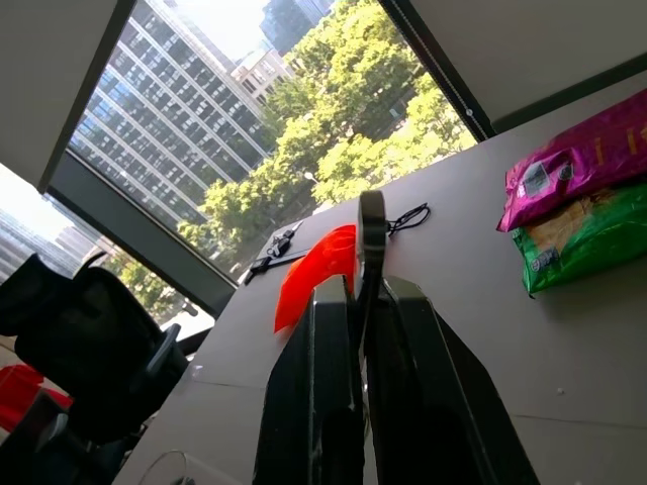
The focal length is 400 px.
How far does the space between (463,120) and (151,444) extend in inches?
31.28

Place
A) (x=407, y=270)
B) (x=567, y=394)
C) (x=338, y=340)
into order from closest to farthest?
(x=338, y=340) → (x=567, y=394) → (x=407, y=270)

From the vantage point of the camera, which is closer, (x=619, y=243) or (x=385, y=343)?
(x=385, y=343)

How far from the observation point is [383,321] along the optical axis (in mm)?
77

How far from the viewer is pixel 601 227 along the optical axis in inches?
11.62

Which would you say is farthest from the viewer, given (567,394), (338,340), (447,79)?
(447,79)

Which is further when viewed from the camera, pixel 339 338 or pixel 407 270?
pixel 407 270

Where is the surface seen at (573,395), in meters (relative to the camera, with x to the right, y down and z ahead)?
(0.167, 0.100, 0.270)

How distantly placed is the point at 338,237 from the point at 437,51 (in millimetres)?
406

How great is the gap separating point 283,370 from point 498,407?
3.4 cm

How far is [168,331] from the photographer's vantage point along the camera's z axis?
989 millimetres

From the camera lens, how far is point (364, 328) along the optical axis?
0.078 m

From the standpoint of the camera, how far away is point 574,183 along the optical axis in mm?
328

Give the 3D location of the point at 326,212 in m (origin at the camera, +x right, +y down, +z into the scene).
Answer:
(0.008, -0.069, 0.857)

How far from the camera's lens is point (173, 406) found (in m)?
0.744

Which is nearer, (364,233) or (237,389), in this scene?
(364,233)

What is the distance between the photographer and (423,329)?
0.071 m

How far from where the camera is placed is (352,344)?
69mm

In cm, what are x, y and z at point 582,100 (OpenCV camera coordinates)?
(31.0, -17.3, 48.0)

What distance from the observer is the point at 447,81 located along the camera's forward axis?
72.2 cm

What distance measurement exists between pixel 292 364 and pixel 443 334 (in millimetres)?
27

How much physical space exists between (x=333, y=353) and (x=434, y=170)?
1.983ft

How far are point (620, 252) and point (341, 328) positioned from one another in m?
0.309
